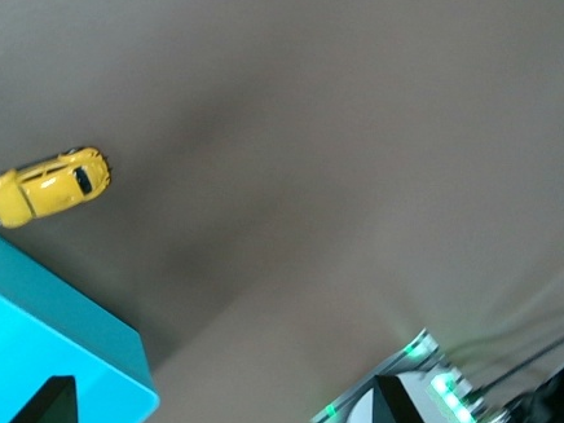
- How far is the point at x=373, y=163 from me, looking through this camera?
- 55.5 cm
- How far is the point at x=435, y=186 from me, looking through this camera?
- 59.5 cm
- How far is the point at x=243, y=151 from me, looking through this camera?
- 50.0 cm
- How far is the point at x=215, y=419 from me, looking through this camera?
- 62.6 cm
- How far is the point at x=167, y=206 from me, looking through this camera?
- 49.7 cm
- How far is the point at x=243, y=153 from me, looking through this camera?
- 50.1 cm
